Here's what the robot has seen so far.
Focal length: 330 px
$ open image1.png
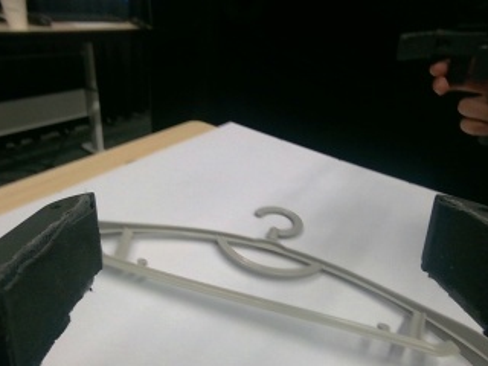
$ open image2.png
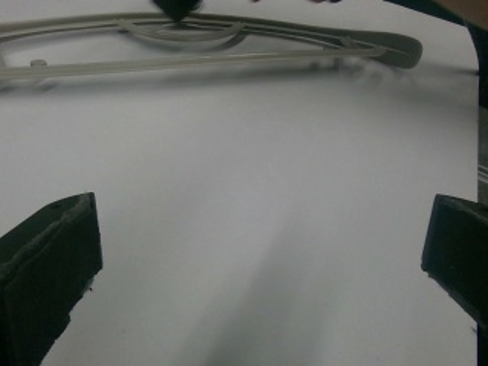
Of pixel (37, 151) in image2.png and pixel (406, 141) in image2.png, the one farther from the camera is pixel (406, 141) in image2.png.
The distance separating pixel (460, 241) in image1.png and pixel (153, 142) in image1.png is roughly 0.62 meters.
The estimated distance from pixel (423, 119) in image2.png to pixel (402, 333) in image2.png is 0.19 meters.
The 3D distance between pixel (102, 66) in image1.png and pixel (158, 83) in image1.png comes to 0.72 meters.
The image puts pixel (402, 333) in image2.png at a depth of 0.17 meters.
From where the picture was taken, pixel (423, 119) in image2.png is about 0.29 meters away.
